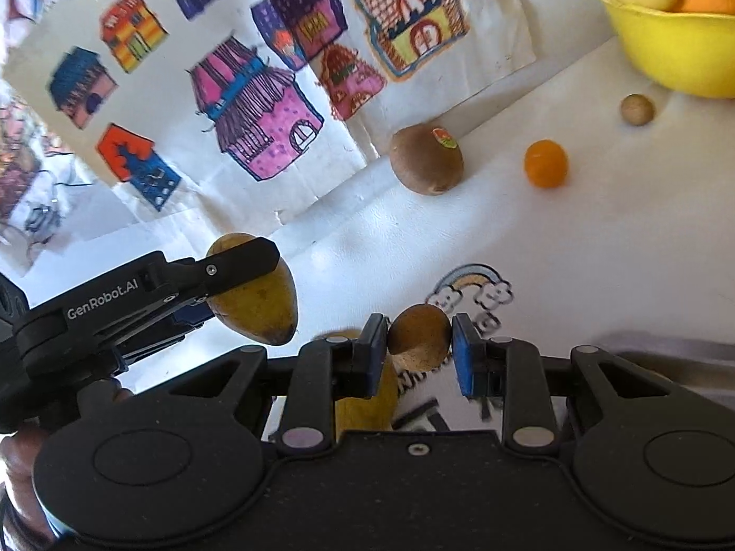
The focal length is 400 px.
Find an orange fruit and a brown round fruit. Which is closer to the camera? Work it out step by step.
Orange fruit: pixel (547, 162), depth ≈ 26.4 cm
Brown round fruit: pixel (427, 162), depth ≈ 29.7 cm
Depths: 26.4 < 29.7
Closer to the camera: orange fruit
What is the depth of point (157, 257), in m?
0.13
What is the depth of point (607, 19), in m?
0.34
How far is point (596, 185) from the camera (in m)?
0.26
